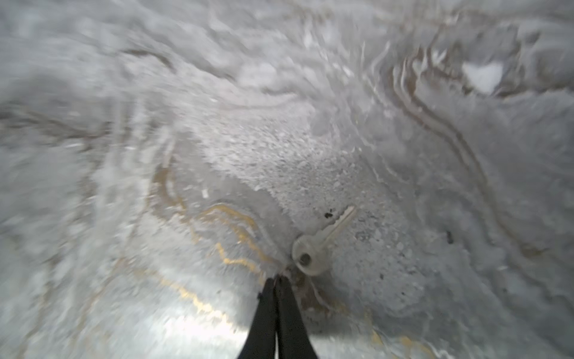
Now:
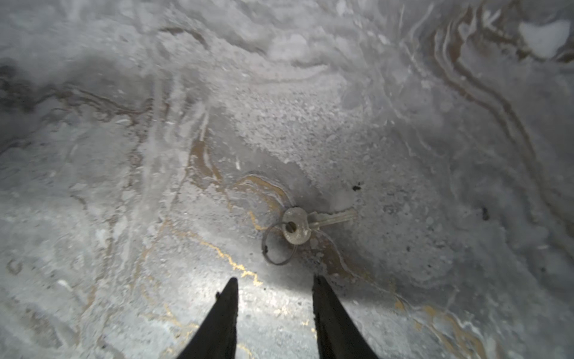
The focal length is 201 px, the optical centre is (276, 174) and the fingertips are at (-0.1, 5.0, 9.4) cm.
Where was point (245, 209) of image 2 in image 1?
[212, 241]
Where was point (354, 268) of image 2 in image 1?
[329, 301]
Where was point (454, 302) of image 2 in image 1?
[428, 331]
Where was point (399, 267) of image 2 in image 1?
[374, 296]
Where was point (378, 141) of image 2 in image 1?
[348, 168]
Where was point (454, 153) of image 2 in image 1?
[417, 179]
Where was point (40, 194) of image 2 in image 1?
out of view
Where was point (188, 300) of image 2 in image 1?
[144, 352]
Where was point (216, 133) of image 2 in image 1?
[182, 159]
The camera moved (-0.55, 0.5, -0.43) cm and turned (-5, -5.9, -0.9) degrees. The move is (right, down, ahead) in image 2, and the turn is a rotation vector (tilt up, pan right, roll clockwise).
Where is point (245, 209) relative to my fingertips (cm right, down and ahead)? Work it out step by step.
In image 1: (212, 241)
Lens distortion: small, but non-square pixels can throw off triangulation
Depth ≈ 12.7 cm
Right of the camera = (x - centre x) * depth / focal length = (245 - 276) * 12.7 / 201 = -2.0 cm
Down from the camera = (y - centre y) * depth / focal length = (209 - 174) * 12.7 / 201 = 2.2 cm
From the fingertips = (right, down, depth) - fingertips = (-2.0, 2.2, 12.7) - (-0.1, 5.0, 9.4) = (-1.9, -2.8, 3.3) cm
Would closing now pinch that exact spot? no
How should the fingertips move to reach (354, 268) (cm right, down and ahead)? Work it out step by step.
In image 1: (329, 301)
Lens distortion: small, but non-square pixels can throw off triangulation
Depth ≈ 11.5 cm
Right of the camera ≈ 4.5 cm
Down from the camera ≈ 5.1 cm
From the fingertips = (right, down, depth) - fingertips = (4.5, 5.1, 11.5) - (-0.1, 5.0, 9.4) = (4.6, 0.1, 2.1) cm
Would closing now pinch that exact spot? no
